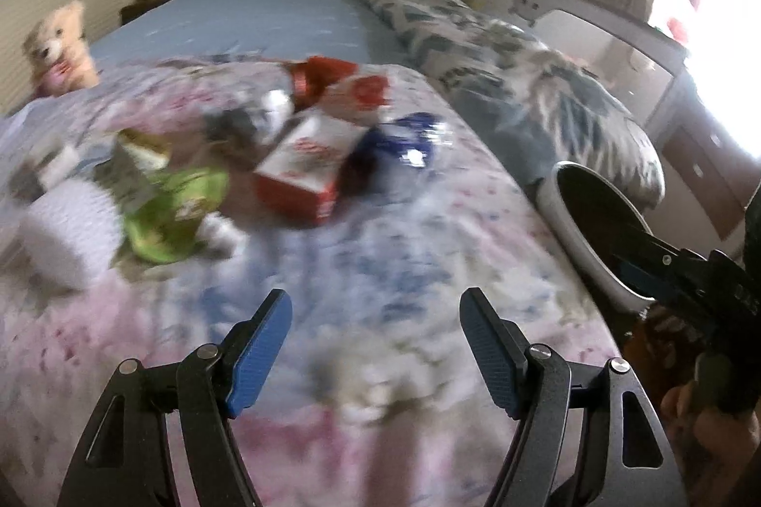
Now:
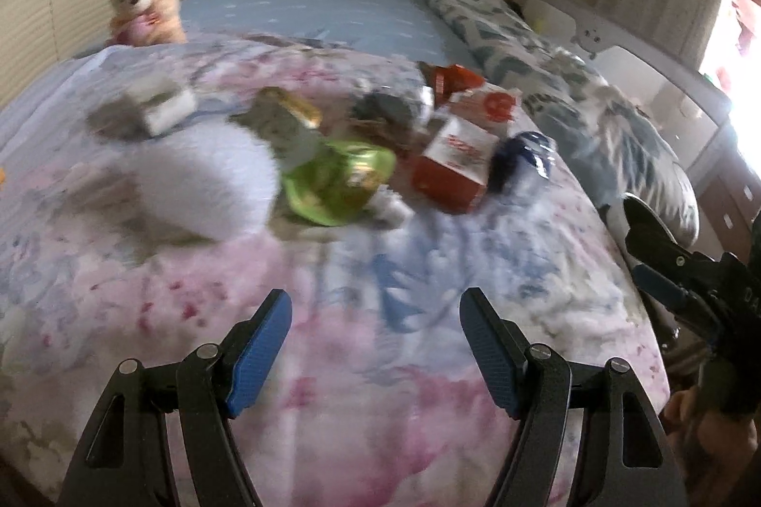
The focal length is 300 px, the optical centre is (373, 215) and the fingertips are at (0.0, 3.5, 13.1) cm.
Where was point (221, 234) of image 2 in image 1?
[81, 284]
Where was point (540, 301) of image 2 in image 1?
[410, 323]
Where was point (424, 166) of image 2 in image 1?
[261, 182]
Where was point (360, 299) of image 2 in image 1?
[189, 336]
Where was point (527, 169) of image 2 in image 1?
[388, 161]
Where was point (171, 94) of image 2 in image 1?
[57, 152]
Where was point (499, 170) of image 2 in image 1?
[361, 167]
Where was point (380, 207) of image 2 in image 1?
[208, 237]
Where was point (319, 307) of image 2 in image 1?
[154, 346]
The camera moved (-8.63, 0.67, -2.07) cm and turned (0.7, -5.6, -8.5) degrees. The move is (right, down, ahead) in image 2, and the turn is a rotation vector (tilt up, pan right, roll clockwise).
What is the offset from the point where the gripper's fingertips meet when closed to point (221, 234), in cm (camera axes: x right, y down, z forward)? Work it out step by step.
Match in image 1: (81, 284)
Lens distortion: too large to triangulate
Depth by eye ≈ 14.6 cm
Right of the camera ≈ -8.1 cm
Down from the camera ≈ 1.1 cm
From the fingertips = (right, down, depth) - fingertips = (-8.1, 1.1, 14.6) - (0.0, 3.5, 13.1) = (-8.1, -2.4, 1.5) cm
Would the fingertips close on that exact spot? no
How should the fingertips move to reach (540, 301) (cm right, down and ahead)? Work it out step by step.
Match in image 1: (410, 323)
Lens distortion: too large to triangulate
Depth by eye ≈ 17.9 cm
Right of the camera ≈ 11.6 cm
Down from the camera ≈ 6.0 cm
From the fingertips = (right, down, depth) - fingertips = (11.6, 6.0, 17.9) - (0.0, 3.5, 13.1) = (11.6, 2.5, 4.8) cm
Would the fingertips close on that exact spot? no
